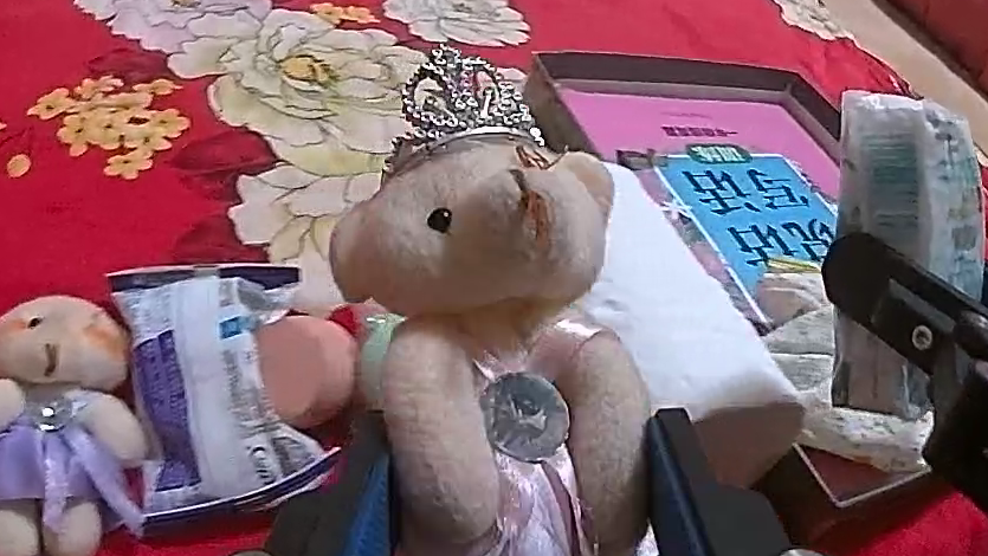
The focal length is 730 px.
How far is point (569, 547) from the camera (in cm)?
10.8
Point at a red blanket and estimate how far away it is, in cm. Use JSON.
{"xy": [126, 68], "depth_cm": 37.8}
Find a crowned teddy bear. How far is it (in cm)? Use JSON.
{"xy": [514, 405], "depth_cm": 11.8}
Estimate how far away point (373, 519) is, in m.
0.09
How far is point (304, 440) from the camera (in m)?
0.22
